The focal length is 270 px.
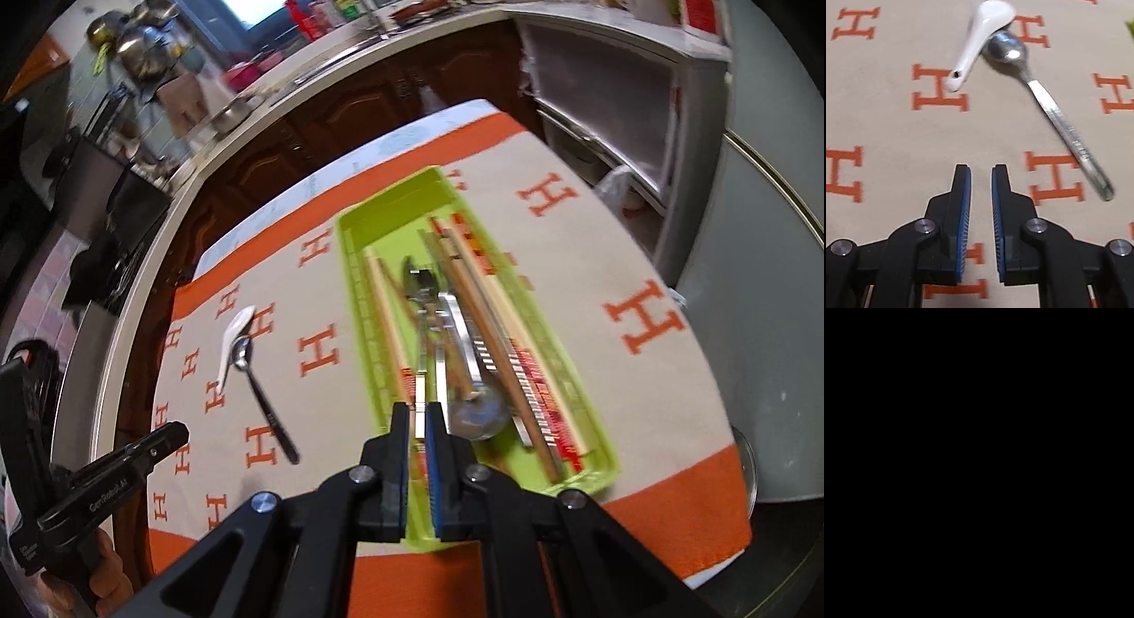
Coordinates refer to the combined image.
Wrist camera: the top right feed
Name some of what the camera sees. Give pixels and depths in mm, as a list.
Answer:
- metal spoon (1047, 108): 231 mm
- orange-and-beige H-patterned cloth (883, 103): 216 mm
- white ceramic spoon (976, 39): 229 mm

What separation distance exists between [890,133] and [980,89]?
8.6 cm

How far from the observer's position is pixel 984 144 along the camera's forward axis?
218 mm

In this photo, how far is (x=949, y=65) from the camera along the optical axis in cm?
23.4

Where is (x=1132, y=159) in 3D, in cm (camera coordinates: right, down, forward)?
(14.4, 1.1, 23.2)

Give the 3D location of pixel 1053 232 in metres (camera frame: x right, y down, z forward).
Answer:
(0.022, 0.025, 0.080)

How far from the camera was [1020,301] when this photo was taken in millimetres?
187

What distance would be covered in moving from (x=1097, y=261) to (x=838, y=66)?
245 mm

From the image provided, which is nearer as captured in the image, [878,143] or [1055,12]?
[878,143]

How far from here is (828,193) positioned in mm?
190

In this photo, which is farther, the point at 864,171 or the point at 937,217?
the point at 864,171

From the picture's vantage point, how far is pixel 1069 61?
252mm

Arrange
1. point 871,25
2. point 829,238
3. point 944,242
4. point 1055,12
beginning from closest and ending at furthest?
point 944,242
point 829,238
point 871,25
point 1055,12

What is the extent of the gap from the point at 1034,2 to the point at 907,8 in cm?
14.3

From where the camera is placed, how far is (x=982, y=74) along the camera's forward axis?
0.772 feet

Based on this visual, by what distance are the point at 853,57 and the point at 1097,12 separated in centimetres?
28.4

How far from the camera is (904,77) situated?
0.23m

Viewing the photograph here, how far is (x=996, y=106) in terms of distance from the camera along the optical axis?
0.23 m
